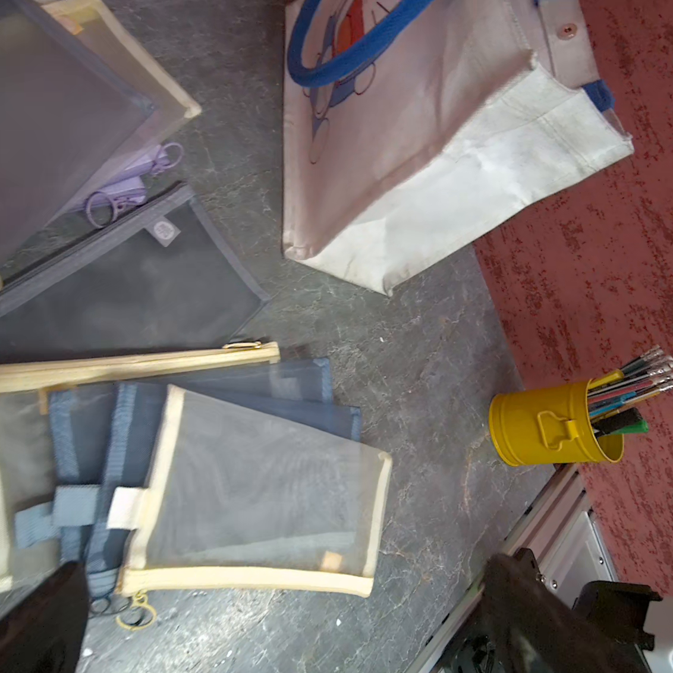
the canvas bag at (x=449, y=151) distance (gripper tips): 28.0 centimetres
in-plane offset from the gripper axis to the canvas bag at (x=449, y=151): right: 11.3 centimetres and up: 7.8 centimetres
